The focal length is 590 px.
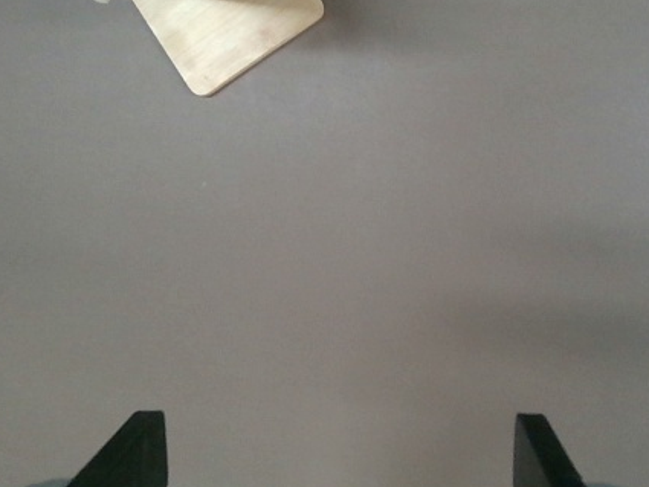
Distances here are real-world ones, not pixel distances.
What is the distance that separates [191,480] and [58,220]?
32.5 cm

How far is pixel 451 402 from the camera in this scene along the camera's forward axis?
24.76 inches

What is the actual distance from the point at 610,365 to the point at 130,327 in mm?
516

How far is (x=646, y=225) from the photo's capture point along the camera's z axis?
1.860 feet

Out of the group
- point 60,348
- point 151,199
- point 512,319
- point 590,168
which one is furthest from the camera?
point 60,348

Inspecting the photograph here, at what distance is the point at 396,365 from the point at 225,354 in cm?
18.7

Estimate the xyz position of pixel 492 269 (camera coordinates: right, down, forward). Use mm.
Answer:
(173, 27, 599)

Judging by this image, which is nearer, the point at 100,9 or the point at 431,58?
the point at 431,58

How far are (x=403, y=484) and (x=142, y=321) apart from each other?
0.338 m

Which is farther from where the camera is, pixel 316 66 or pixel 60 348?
pixel 60 348

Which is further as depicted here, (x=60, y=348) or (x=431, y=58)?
(x=60, y=348)

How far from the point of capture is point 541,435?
0.132 meters

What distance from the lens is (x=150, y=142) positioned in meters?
0.637

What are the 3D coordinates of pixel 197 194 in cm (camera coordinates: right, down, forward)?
(-13.3, -5.2, 63.8)

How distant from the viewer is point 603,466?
0.613m

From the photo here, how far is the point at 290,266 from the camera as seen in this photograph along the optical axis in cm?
63.4

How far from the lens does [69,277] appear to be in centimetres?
67.6

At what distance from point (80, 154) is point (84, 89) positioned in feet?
0.228

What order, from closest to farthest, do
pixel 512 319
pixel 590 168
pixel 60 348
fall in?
pixel 590 168, pixel 512 319, pixel 60 348

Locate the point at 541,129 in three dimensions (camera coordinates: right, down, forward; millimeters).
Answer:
(216, -114, 569)

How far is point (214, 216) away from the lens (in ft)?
2.094

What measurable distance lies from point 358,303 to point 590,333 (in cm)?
24.3

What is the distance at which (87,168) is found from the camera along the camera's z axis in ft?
2.142
